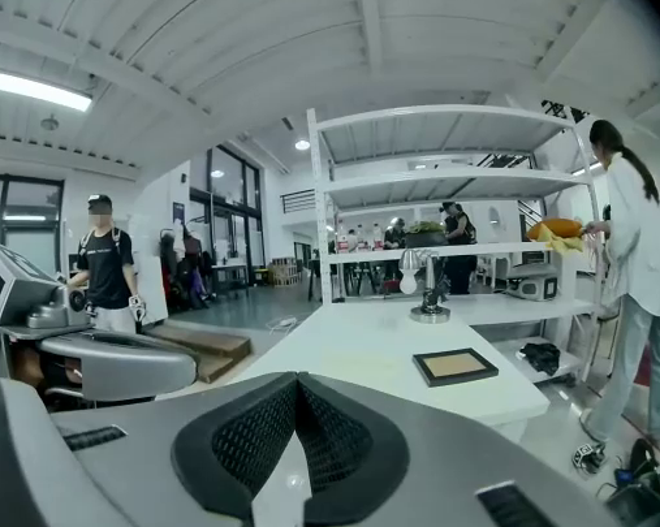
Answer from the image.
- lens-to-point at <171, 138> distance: 1.7m
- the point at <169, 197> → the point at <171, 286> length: 1.7m
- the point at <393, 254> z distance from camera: 1.0m
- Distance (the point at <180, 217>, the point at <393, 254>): 3.7m
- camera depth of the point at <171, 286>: 2.5m
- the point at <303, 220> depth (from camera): 6.0m
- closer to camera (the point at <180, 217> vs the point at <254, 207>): the point at <180, 217>
